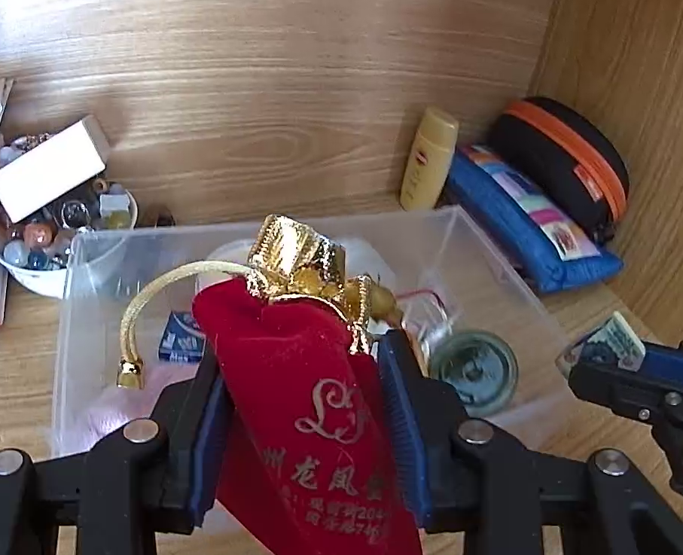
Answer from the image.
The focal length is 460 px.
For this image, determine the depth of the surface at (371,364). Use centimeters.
about 11 centimeters
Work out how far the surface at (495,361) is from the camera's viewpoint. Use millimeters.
about 198 millimeters
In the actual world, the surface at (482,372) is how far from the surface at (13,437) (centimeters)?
about 25 centimeters
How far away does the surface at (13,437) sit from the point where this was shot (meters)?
about 0.20 meters
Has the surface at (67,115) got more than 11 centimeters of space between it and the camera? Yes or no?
yes
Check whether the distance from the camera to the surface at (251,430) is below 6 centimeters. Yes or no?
no
